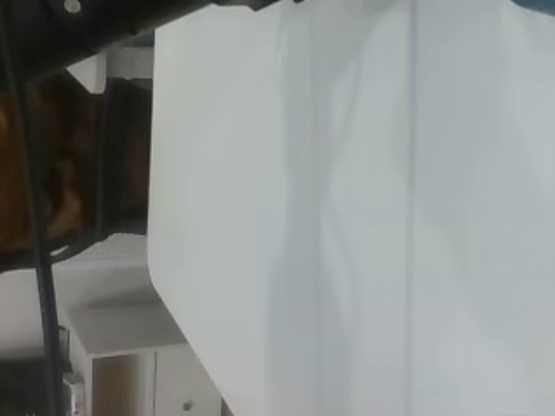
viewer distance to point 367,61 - 0.45 metres
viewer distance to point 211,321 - 0.68 metres
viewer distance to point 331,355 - 0.50 metres
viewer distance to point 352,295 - 0.48 metres
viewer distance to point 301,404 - 0.54 metres
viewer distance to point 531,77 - 0.34 metres
